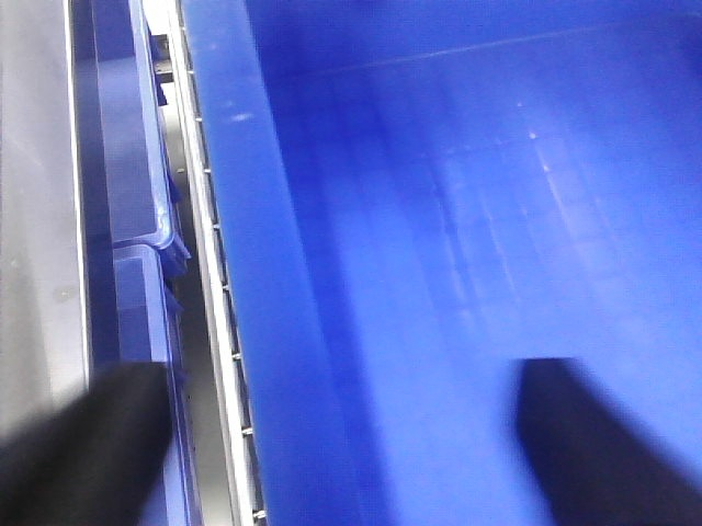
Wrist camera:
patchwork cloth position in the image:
not in the image
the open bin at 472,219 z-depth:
29.6 centimeters
